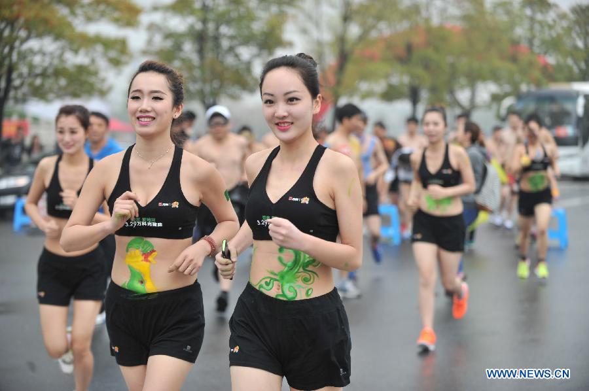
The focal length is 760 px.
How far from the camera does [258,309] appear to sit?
3445 mm

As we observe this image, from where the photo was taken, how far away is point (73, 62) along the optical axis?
2066 cm

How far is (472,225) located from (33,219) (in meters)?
7.03

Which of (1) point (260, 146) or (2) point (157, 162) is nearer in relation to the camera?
(2) point (157, 162)

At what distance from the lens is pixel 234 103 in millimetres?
32375

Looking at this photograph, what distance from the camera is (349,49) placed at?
3028 centimetres

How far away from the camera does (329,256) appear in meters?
3.26

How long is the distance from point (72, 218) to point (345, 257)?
1378mm

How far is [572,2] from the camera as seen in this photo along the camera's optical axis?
10141mm

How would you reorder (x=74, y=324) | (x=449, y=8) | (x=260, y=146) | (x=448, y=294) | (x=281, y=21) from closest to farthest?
(x=74, y=324), (x=448, y=294), (x=260, y=146), (x=281, y=21), (x=449, y=8)

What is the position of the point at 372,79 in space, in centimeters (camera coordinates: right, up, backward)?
(309, 459, -2986)

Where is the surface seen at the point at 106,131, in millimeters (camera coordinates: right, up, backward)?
(-1744, 598, -7000)

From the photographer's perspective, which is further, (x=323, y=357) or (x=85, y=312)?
(x=85, y=312)

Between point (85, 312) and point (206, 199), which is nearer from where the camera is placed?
point (206, 199)

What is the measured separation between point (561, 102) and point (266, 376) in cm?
1904

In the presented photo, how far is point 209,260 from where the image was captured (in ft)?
40.0

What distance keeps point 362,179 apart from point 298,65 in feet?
22.0

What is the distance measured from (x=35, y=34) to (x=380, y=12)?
49.8ft

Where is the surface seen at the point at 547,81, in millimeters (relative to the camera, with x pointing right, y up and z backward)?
(6752, 3049, -20156)

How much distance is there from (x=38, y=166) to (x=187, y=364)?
8.57 ft

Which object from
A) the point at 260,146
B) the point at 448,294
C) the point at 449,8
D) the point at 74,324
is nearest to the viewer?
the point at 74,324

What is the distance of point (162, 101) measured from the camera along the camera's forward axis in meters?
3.76

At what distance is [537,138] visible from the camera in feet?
33.8
